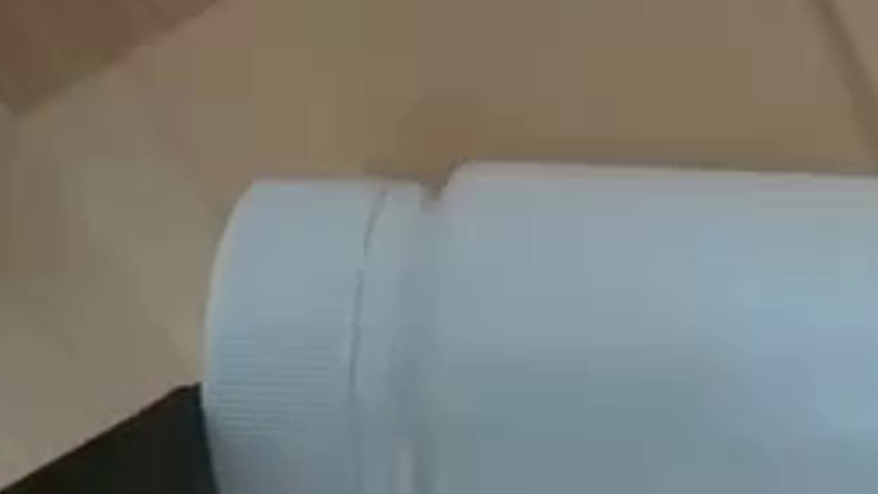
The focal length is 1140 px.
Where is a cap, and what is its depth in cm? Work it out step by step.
Location: (309, 327)
Opposite edges: (208, 352), (408, 358)
Size in the image = sqrt((408 - 208)^2 + (358 - 352)^2) = 200 px
Real size: about 1.8 cm
Distance from the camera = focal length * real size / size in the image = 1140 * 1.8 / 200 = 10.3 cm
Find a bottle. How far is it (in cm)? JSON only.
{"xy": [571, 369], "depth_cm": 9.4}
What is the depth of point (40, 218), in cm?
13.8
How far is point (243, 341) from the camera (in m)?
0.10
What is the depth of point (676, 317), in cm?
9.3
